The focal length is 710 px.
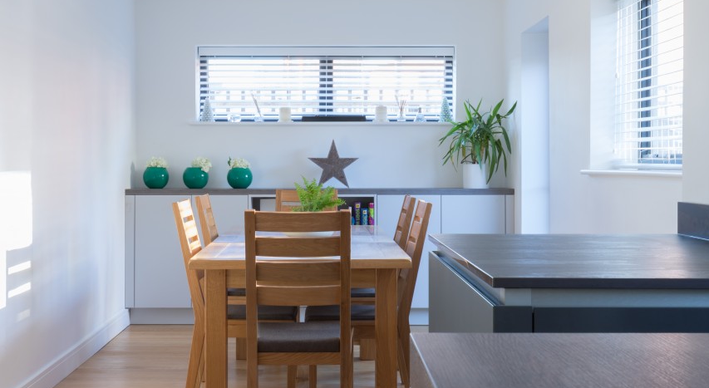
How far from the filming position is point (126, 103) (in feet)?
17.1

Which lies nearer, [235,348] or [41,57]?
[41,57]

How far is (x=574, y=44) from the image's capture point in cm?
396

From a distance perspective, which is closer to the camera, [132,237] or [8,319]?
[8,319]

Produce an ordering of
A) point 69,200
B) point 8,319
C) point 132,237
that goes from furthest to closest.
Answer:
point 132,237
point 69,200
point 8,319

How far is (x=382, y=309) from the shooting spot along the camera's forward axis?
9.89 feet

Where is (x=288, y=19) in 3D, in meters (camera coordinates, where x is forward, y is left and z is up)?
(5.53, 0.52, 1.37)

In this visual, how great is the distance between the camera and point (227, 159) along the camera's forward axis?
5568 millimetres

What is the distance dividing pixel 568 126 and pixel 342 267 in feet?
6.65

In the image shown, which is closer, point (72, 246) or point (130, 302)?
point (72, 246)

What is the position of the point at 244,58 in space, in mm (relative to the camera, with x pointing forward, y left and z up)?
(5613, 879, 1084)

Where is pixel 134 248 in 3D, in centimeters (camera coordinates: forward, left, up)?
(516, 162, -40)

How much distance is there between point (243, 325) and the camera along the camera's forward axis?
3.12m

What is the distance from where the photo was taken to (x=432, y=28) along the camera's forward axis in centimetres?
559

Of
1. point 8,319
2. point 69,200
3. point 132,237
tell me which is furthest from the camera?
point 132,237

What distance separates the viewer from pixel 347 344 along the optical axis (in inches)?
109

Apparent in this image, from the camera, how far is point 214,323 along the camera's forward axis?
2.90m

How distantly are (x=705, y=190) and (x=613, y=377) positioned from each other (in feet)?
5.48

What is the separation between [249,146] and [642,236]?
3851mm

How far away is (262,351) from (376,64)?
3371 mm

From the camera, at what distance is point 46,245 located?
3671 millimetres

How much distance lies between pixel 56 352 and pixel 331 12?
3.22 metres

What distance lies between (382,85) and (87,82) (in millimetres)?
2327
